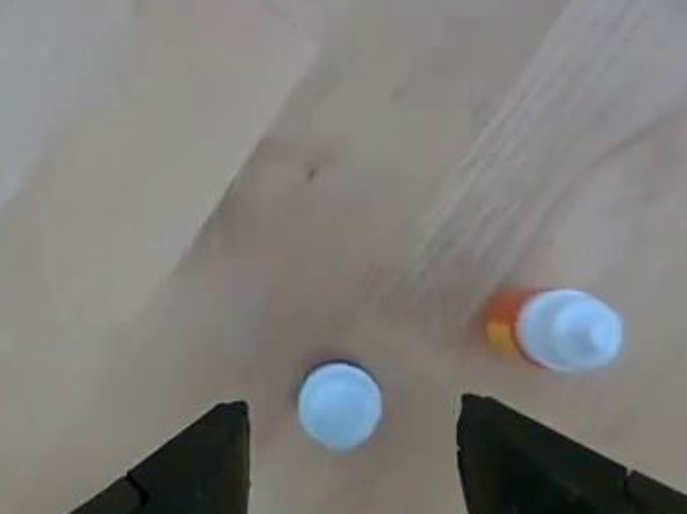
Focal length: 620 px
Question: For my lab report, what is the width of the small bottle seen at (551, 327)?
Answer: 1.7 cm

